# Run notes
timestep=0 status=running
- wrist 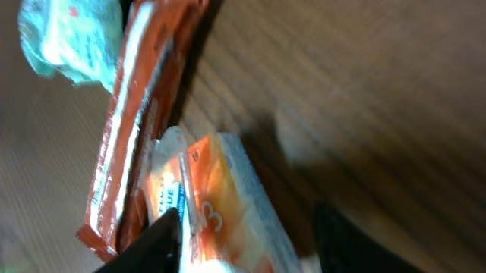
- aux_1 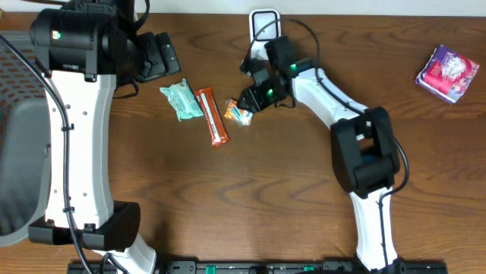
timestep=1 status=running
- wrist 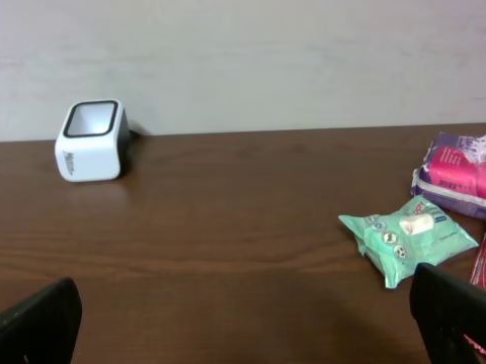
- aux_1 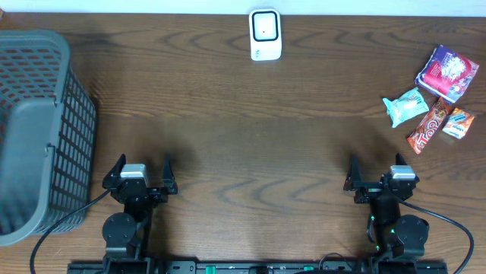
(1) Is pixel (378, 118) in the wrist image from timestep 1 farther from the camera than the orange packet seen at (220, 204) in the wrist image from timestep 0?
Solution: Yep
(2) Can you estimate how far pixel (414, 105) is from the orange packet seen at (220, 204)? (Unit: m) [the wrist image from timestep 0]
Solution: 0.086 metres
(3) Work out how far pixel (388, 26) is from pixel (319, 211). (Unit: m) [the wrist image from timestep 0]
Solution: 0.080 metres
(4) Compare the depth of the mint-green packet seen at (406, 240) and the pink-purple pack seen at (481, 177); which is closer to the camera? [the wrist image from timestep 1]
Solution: The mint-green packet
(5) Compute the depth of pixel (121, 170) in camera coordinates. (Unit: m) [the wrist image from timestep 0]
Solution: 0.140 metres
